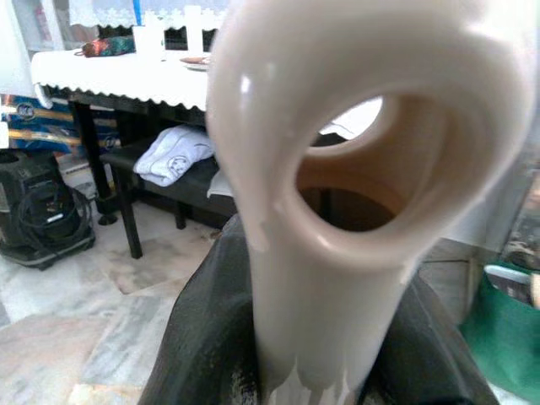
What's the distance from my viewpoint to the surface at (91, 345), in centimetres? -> Roughly 99.0 centimetres from the viewpoint.
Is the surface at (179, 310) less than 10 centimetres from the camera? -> Yes.
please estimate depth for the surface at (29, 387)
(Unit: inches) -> Roughly 34.8 inches.
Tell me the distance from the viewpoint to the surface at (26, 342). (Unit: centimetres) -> Its depth is about 99.7 centimetres.
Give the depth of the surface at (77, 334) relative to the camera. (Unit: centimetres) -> Around 102.0 centimetres.
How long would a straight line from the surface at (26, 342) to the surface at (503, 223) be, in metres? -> Looks like 1.431 metres.
